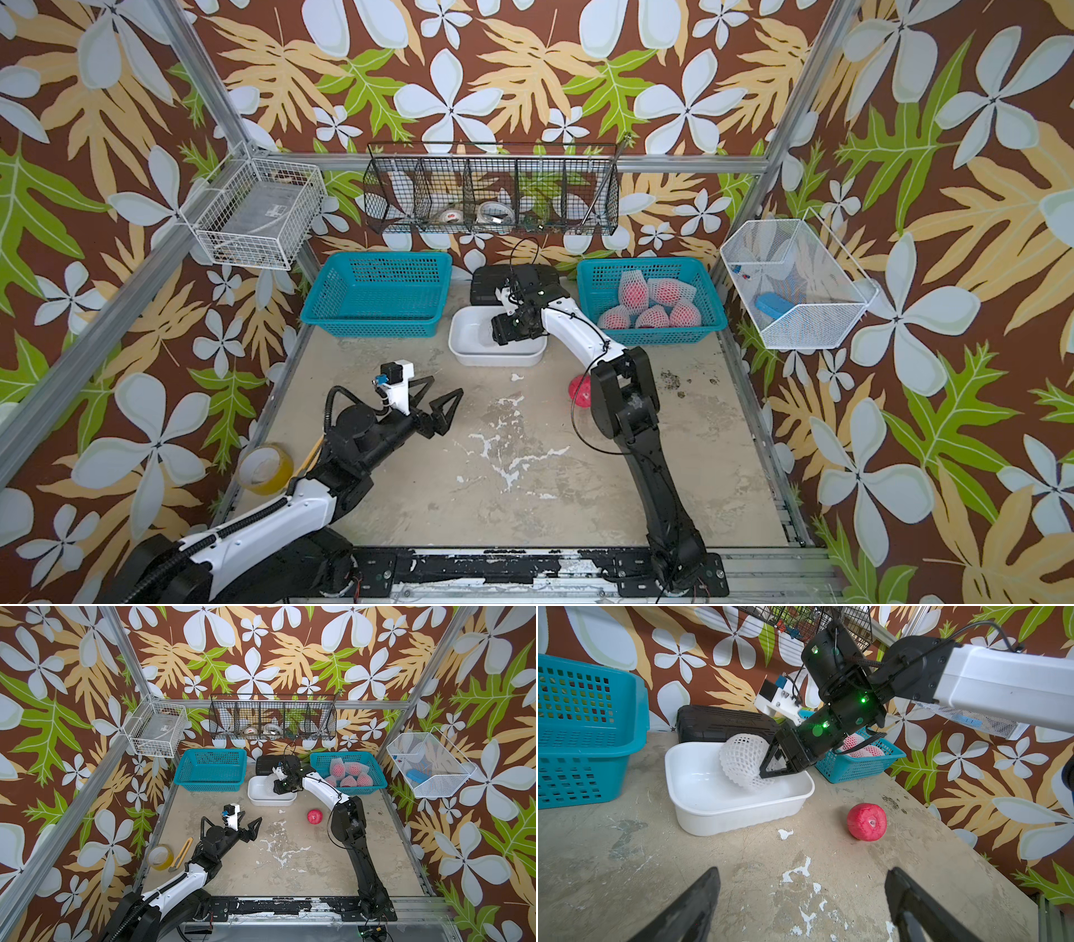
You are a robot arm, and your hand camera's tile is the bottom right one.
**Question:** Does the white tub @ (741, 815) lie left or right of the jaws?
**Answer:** Left.

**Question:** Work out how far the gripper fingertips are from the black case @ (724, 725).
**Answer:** 401 mm.

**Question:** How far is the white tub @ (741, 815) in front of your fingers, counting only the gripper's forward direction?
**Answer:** 161 mm.

